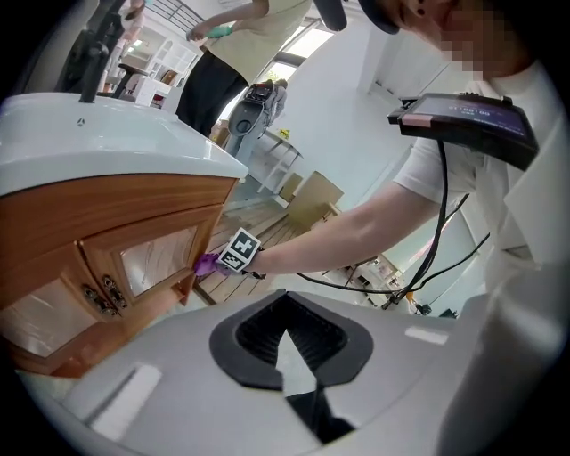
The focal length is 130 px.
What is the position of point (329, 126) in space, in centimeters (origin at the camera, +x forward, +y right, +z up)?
(198.6, 77.7, 176.8)

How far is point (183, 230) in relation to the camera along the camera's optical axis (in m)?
0.245

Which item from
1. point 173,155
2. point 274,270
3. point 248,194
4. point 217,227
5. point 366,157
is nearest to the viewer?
point 173,155

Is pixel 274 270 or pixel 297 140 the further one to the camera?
pixel 297 140

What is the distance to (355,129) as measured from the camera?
190.3 centimetres

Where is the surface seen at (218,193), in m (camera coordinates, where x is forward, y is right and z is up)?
(0.279, -0.150, 0.073)

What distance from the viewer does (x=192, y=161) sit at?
0.549ft

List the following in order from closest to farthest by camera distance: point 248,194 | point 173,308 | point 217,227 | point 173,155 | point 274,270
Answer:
point 173,155, point 274,270, point 173,308, point 217,227, point 248,194

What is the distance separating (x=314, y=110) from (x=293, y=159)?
3.473 feet

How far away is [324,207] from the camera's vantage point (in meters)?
2.420

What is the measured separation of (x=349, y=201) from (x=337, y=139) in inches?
44.95

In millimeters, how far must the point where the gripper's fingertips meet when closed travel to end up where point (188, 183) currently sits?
222

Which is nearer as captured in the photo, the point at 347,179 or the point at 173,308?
the point at 173,308

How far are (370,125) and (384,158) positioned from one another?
0.659m

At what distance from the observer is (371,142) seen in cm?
190.1

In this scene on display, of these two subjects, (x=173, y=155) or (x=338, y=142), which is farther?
(x=338, y=142)

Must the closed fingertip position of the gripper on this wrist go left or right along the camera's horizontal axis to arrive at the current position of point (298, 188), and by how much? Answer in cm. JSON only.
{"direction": "right", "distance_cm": 23.3}

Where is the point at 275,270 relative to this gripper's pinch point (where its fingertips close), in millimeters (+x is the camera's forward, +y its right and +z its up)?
(208, -33, -54)

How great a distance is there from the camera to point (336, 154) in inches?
83.47

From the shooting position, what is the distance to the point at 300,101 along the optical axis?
1.938 m

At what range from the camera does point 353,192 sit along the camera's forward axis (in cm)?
224.1

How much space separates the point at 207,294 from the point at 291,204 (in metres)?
2.113

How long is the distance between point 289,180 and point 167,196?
2424 millimetres

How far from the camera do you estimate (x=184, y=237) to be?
0.872ft

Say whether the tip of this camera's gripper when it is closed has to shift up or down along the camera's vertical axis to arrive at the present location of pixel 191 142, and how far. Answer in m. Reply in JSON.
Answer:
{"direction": "up", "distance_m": 0.223}

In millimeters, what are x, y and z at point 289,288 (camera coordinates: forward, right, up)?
(1316, 42, -643)

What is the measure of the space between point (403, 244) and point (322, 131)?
268.0 centimetres
